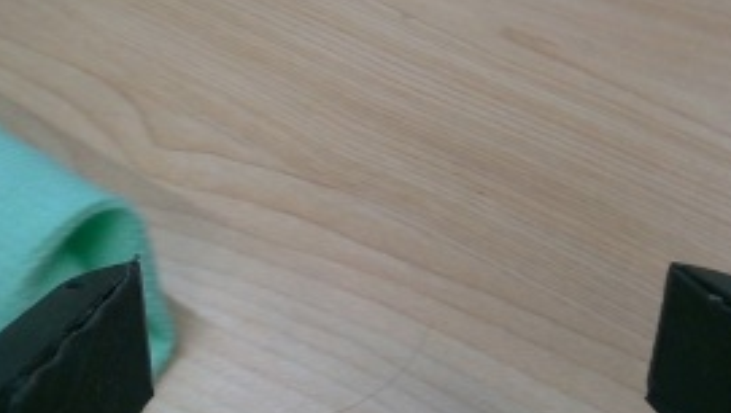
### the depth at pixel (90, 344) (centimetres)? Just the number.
7.2

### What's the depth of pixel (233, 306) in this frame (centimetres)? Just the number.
15.3

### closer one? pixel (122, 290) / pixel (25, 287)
pixel (122, 290)

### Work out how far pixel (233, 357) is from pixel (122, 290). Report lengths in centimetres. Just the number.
6.8

